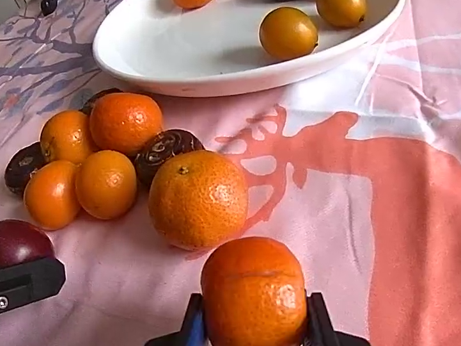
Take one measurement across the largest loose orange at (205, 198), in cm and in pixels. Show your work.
Actual span: about 4.4 cm
Opposite edges: (150, 213), (247, 187)
Span in pixels = sqrt((247 - 150)^2 + (213 - 187)^2) = 100 px
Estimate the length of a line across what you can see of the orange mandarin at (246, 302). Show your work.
Actual span: about 2.9 cm
Opposite edges: (204, 307), (306, 295)
Span in pixels = sqrt((306 - 204)^2 + (307 - 295)^2) = 103 px
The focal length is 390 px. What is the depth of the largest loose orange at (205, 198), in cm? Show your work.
Depth = focal length * actual span / span in pixels = 390 * 4.4 / 100 = 17.2 cm
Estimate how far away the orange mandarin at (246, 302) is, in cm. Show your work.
Depth = focal length * actual span / span in pixels = 390 * 2.9 / 103 = 11.0 cm
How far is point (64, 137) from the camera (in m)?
0.215
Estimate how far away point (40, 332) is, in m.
0.169
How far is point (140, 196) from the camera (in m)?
0.211
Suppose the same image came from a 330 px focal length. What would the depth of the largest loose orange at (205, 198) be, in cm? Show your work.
Depth = focal length * actual span / span in pixels = 330 * 4.4 / 100 = 14.5 cm
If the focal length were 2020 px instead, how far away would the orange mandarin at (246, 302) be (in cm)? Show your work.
Depth = focal length * actual span / span in pixels = 2020 * 2.9 / 103 = 56.9 cm
